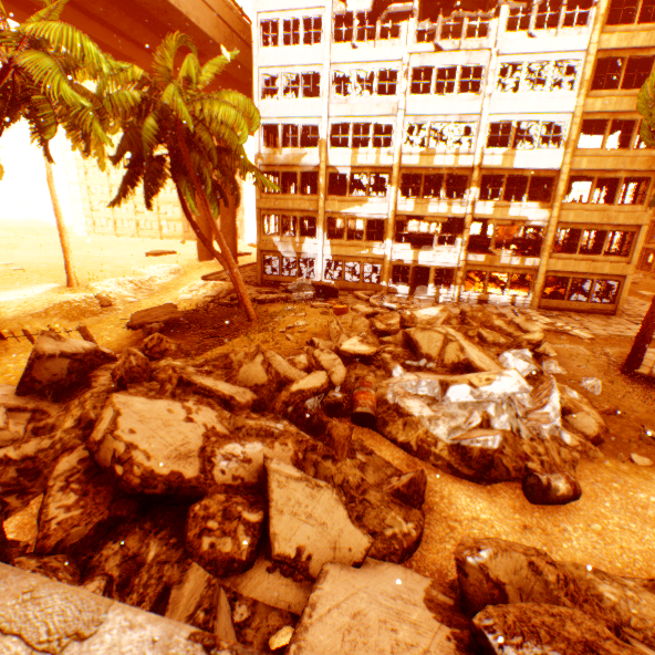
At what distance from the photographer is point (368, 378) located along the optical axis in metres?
9.25

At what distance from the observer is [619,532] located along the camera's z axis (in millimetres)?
5910

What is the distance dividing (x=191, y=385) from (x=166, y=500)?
2.20 meters

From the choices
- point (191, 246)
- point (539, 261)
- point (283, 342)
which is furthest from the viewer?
point (191, 246)

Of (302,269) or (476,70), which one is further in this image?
(302,269)

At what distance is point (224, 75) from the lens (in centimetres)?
3176

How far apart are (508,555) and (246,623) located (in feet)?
9.83

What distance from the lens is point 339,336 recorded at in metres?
11.4

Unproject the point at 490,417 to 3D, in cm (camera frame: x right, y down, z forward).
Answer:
(349, 193, 756)

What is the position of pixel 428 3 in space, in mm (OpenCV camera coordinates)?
(7646, -24466, 26921)

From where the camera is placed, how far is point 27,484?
510 centimetres

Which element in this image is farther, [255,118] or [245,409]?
[255,118]

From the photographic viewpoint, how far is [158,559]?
4.23 meters

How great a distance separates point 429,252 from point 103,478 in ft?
76.4

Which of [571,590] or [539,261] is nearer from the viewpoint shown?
[571,590]

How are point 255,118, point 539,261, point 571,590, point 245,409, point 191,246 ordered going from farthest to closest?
point 191,246, point 539,261, point 255,118, point 245,409, point 571,590

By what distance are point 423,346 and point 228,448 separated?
6472 millimetres

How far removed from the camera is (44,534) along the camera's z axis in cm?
419

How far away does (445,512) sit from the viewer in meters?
6.10

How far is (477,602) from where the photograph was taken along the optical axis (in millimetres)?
3779

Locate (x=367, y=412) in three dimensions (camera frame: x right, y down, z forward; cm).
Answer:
(84, 177, 741)

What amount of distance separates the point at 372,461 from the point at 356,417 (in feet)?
3.43

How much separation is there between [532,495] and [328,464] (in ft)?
12.5
